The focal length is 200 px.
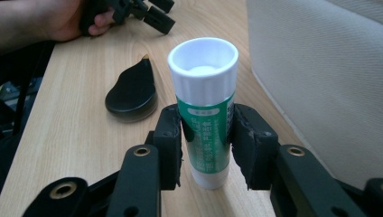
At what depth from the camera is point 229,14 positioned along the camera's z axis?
31.6cm

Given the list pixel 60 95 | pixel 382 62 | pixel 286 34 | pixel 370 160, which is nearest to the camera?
pixel 382 62

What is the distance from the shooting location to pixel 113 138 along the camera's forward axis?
0.17 meters

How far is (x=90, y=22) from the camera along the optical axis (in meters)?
0.30

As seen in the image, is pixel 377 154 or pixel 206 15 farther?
pixel 206 15

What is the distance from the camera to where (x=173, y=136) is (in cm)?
7.3

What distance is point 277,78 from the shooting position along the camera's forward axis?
0.15m

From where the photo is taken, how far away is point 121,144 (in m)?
0.16

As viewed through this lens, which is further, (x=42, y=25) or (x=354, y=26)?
(x=42, y=25)

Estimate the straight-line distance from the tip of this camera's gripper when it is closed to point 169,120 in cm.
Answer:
3.4

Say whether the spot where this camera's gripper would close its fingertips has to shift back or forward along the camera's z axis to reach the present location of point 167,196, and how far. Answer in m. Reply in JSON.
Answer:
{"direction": "forward", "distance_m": 0.019}

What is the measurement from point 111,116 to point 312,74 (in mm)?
166

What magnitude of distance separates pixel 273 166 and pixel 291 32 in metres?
0.08

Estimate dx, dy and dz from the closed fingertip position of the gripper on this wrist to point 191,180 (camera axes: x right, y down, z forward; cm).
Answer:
(-0.8, 4.2, 2.4)

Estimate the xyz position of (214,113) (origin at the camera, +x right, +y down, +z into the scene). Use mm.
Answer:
(9, 2, 74)

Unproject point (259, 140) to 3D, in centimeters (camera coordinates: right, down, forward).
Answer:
(2.5, 1.2, 7.1)

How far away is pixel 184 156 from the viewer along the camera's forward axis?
5.73 inches

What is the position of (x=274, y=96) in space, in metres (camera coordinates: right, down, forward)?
(0.073, -0.011, 0.170)

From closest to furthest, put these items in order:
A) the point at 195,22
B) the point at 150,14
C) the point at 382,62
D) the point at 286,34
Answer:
the point at 382,62 → the point at 286,34 → the point at 150,14 → the point at 195,22

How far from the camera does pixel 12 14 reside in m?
0.26

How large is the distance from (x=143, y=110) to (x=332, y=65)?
13.7cm

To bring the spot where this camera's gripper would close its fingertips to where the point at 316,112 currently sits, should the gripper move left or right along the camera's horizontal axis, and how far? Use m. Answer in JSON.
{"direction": "right", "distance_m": 0.068}

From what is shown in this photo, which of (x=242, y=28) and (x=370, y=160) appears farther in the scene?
(x=242, y=28)

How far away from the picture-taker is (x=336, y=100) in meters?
0.10

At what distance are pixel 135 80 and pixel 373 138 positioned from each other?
0.589ft

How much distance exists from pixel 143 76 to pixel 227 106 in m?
0.14
